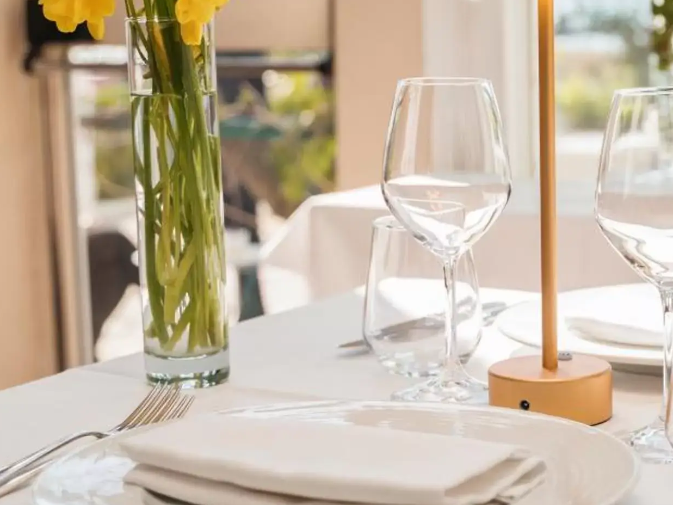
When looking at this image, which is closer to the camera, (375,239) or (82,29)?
(375,239)

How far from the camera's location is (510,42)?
2.70m

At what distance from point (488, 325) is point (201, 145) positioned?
1.02ft

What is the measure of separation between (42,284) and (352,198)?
1.30 meters

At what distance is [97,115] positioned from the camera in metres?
3.28

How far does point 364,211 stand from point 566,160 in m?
0.63

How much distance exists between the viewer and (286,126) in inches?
118

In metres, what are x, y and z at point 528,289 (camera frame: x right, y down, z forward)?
(0.25, 0.05, 2.04)

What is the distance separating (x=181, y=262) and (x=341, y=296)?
0.39 meters

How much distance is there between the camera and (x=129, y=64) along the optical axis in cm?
99

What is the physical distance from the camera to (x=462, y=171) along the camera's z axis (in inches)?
38.1

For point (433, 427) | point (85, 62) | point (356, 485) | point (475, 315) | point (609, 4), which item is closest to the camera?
point (356, 485)

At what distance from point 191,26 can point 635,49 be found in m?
1.74

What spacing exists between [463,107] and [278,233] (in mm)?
1499

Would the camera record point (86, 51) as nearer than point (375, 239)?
No

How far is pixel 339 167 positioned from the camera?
2.76 meters

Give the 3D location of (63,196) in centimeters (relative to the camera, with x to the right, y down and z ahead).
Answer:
(-57, -12, 332)

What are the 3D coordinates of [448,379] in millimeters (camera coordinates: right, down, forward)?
(72, 82, 1006)

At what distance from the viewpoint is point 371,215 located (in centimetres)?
210

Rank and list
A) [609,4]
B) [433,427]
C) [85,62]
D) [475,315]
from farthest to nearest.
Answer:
[85,62], [609,4], [475,315], [433,427]

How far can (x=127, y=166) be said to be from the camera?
3283mm

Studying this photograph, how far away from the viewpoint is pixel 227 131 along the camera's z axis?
3.04 meters

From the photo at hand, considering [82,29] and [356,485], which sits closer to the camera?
[356,485]
